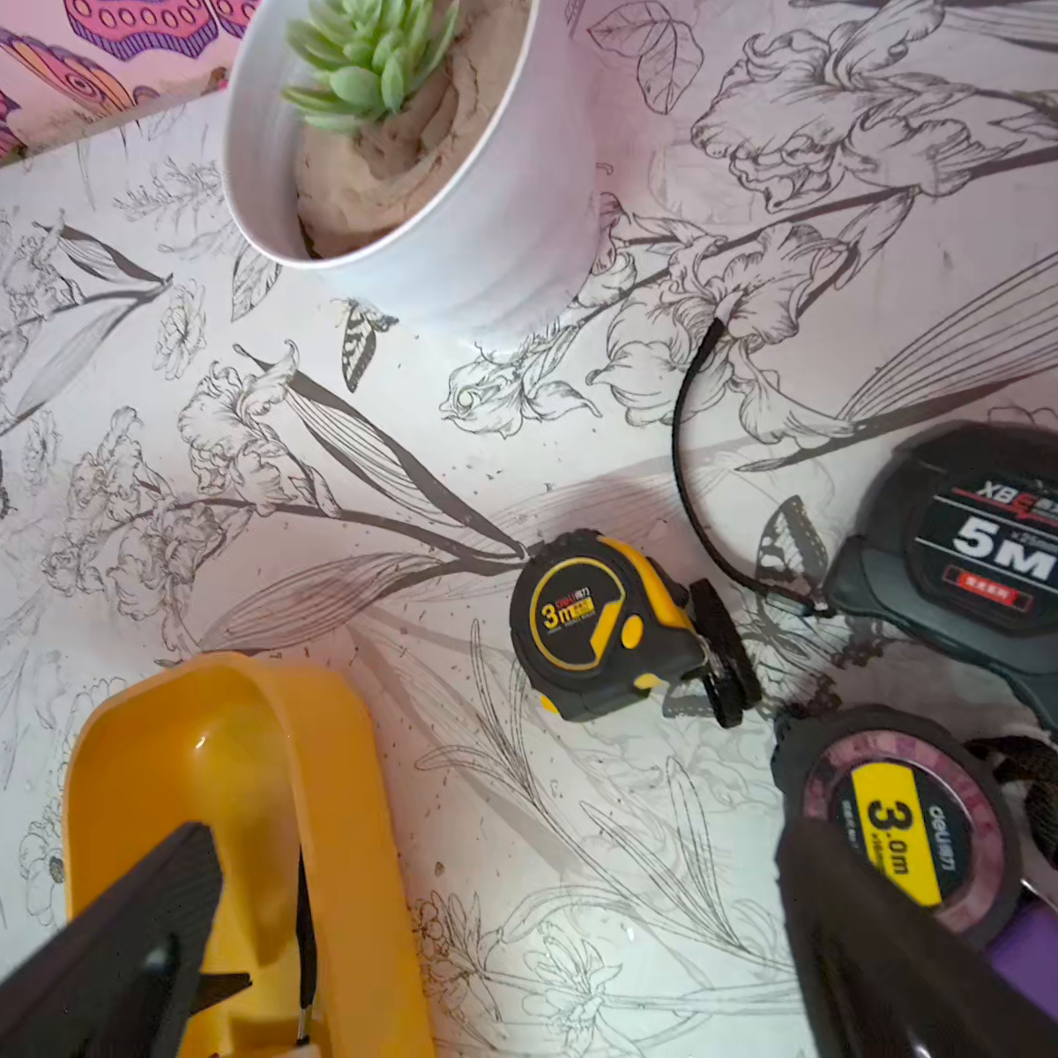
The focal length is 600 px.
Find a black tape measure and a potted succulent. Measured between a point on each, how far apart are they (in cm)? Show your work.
Black tape measure: at (614, 633), depth: about 20.7 cm
Potted succulent: at (409, 141), depth: about 19.6 cm
Difference in the image plane: about 16.8 cm
Depth difference = 20.7 - 19.6 = 1.1 cm
Total distance = sqrt(difference in the image plane^2 + depth difference^2) = sqrt(16.8^2 + 1.1^2) = 16.8 cm
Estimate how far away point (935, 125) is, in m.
0.21
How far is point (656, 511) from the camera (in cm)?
24.5
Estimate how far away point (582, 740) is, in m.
0.25
